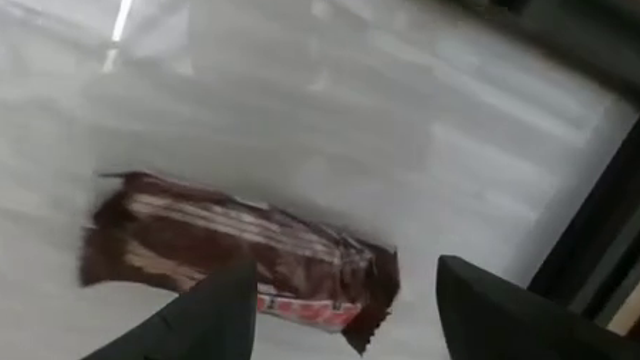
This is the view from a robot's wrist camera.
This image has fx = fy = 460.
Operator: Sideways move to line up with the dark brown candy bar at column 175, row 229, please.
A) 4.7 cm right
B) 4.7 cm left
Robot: B
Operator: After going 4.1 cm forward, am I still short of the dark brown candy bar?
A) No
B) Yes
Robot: A
